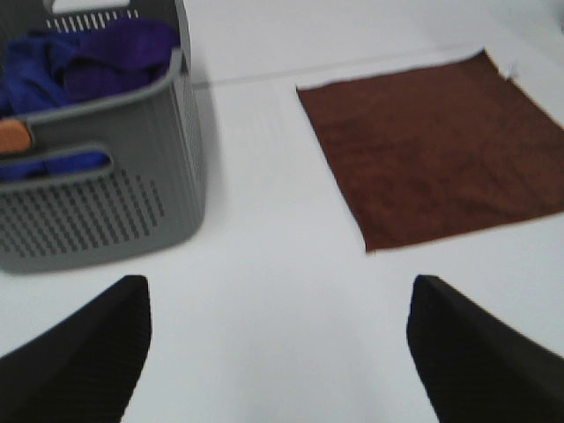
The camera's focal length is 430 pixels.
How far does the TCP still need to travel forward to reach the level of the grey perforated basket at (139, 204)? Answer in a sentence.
The approach-axis offset between the TCP and the grey perforated basket at (139, 204) is 29.8 centimetres.
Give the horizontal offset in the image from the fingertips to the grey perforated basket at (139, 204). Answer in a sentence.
The arm's lateral step to align the jaws with the grey perforated basket at (139, 204) is 13.4 centimetres left.
